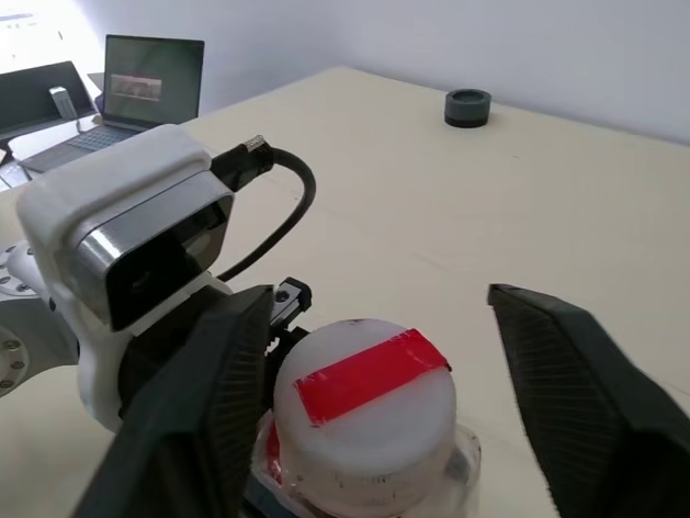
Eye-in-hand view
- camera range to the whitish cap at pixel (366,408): 3.7 inches
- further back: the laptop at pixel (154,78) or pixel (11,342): the laptop at pixel (154,78)
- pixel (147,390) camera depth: 2.5 inches
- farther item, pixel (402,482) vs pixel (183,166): pixel (183,166)
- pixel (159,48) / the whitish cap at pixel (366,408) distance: 40.8 inches
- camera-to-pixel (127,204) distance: 4.2 inches
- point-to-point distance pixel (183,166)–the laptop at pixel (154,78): 38.1 inches
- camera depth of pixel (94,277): 3.9 inches
